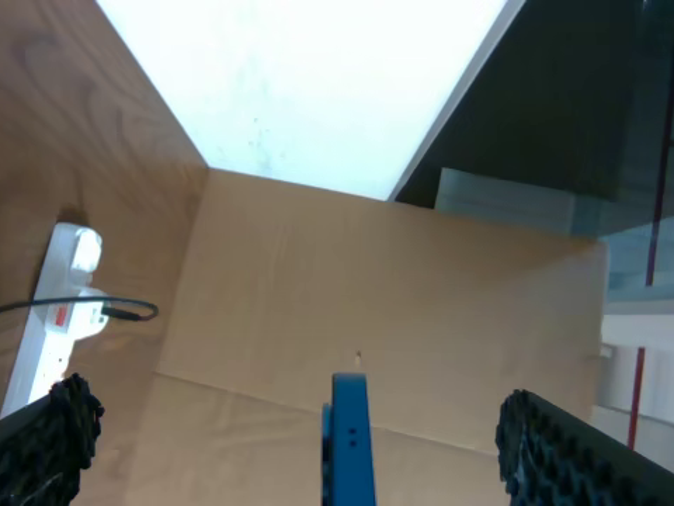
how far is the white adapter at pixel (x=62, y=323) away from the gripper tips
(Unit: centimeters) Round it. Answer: approximately 39 cm
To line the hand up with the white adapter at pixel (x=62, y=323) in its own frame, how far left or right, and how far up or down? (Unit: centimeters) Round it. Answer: 22 cm left, then 17 cm down
